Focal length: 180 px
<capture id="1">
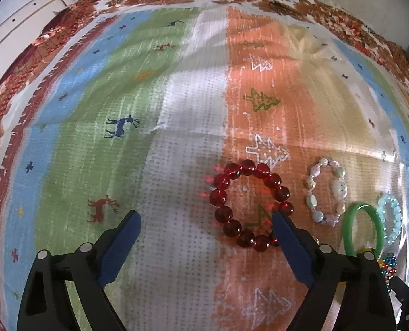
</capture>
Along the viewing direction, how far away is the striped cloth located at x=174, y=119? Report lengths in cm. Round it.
16 cm
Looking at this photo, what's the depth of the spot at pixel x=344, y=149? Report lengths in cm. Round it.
16 cm
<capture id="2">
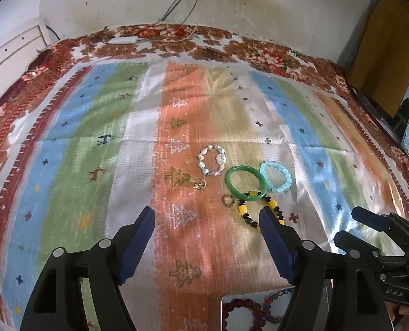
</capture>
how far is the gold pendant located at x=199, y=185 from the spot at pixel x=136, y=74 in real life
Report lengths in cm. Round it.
42 cm
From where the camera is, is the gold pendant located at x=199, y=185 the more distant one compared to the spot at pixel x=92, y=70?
no
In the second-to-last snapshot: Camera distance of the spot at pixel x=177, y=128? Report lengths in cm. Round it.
16 cm
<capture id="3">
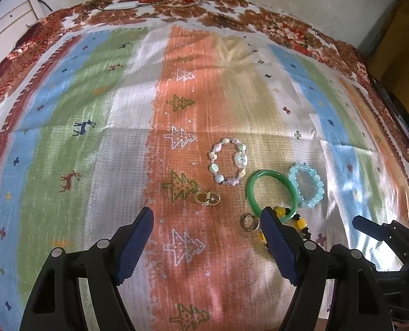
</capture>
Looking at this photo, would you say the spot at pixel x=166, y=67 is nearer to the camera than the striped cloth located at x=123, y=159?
no
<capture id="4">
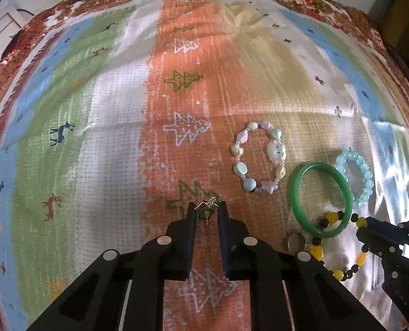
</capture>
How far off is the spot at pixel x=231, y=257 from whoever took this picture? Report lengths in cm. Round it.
7 cm
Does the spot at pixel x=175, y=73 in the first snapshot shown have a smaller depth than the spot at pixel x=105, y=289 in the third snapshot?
no
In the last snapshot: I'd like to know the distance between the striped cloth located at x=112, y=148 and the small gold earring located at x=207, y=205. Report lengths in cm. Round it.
10 cm
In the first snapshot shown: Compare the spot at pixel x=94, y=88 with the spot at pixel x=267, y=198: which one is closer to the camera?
the spot at pixel x=267, y=198
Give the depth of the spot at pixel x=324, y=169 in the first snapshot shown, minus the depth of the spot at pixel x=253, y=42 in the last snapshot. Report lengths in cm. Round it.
-8 cm
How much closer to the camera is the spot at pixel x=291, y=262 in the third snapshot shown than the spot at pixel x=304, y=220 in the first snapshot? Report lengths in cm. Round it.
6 cm
